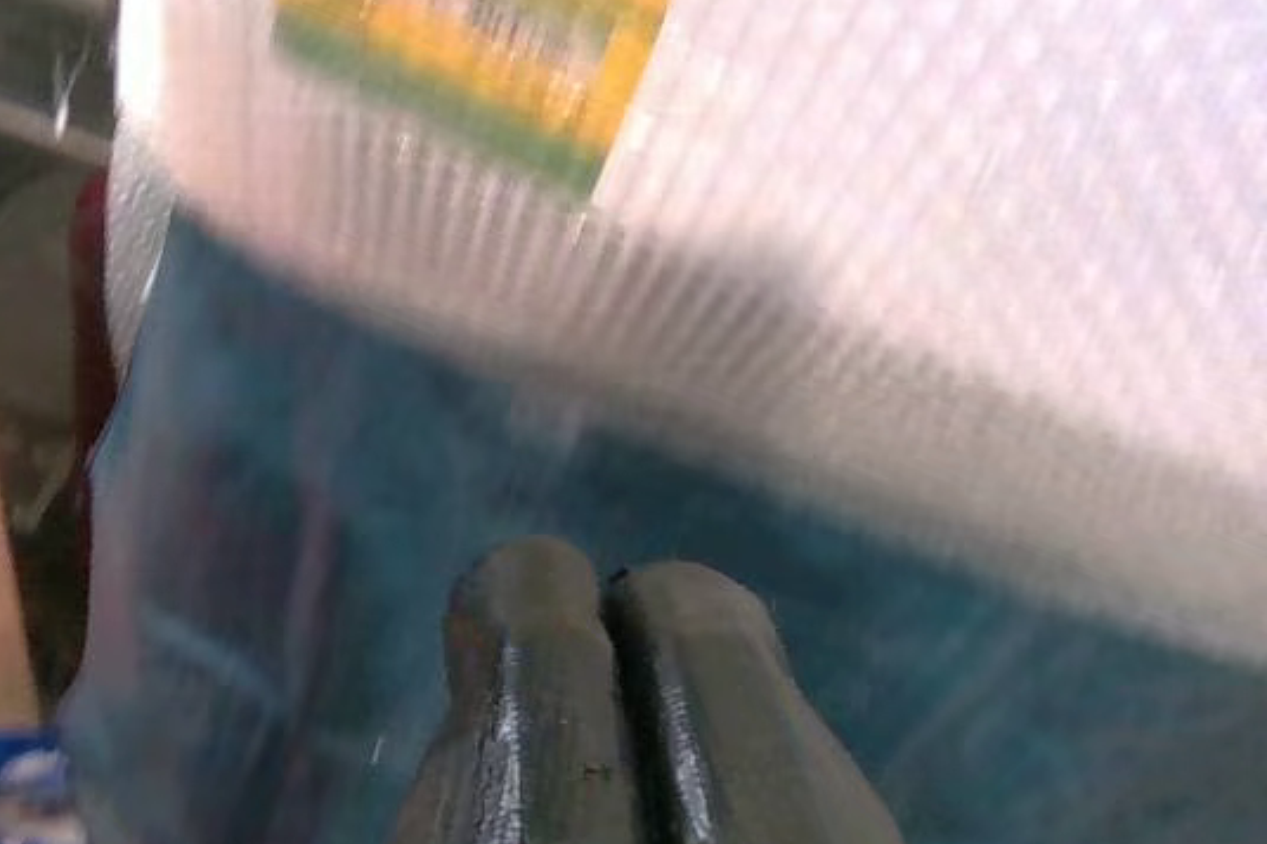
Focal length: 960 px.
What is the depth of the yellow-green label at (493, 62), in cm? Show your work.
Physical span ≈ 7.4 cm
Edges: (315, 62), (646, 62)
Span in pixels = 646 - 315 = 331 px
Depth = focal length · physical span / span in pixels = 960 · 7.4 / 331 = 21.5 cm
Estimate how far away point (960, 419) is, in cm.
24.6
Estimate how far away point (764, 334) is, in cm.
23.7
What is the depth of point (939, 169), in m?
0.197
